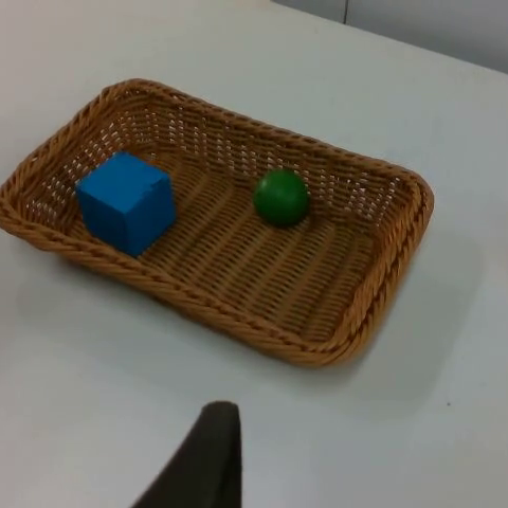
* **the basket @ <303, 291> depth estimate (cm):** 48.2
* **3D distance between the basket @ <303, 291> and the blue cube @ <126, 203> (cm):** 14.5
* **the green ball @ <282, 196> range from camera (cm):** 50.6
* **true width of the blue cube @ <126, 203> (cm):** 7.5
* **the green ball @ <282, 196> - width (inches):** 1.7
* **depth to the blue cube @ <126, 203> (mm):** 467
